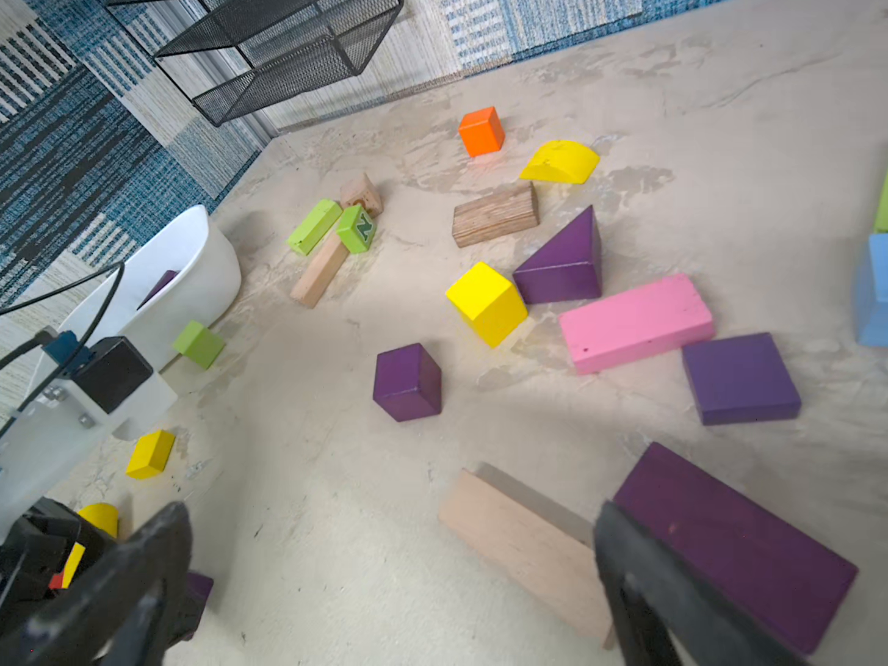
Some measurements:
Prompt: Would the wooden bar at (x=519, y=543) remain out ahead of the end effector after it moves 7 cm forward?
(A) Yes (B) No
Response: (B) No

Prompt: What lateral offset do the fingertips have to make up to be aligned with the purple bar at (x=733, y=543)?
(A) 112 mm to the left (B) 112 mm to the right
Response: (B) 112 mm to the right

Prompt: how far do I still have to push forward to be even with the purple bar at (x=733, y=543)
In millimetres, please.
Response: 26 mm

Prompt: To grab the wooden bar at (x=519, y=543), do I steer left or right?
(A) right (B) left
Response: (A) right

